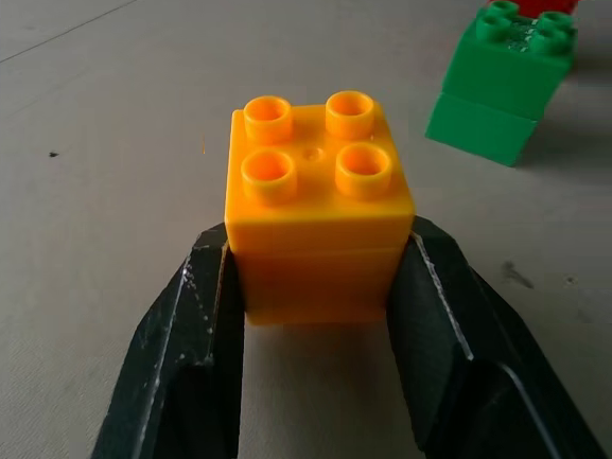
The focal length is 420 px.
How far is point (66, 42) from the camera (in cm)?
20.0
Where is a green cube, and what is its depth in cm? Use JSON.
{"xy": [495, 135], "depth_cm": 14.2}
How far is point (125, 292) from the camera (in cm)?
10.9
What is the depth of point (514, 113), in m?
0.137
